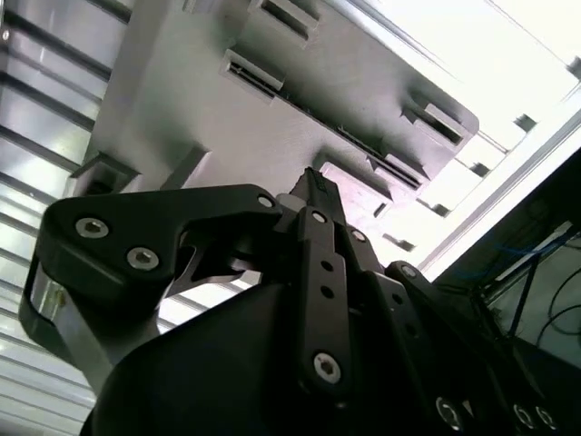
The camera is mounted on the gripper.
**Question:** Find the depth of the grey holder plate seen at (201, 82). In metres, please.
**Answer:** From where the picture was taken, the grey holder plate seen at (201, 82) is about 0.223 metres away.

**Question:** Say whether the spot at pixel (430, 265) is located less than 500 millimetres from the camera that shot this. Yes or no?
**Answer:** yes

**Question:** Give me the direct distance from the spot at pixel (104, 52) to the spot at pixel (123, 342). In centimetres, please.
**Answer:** In the real scene, the spot at pixel (104, 52) and the spot at pixel (123, 342) are separated by 21.6 centimetres, point to point.

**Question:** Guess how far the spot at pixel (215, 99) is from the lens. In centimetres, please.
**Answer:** From the lens, the spot at pixel (215, 99) is about 22.8 centimetres away.

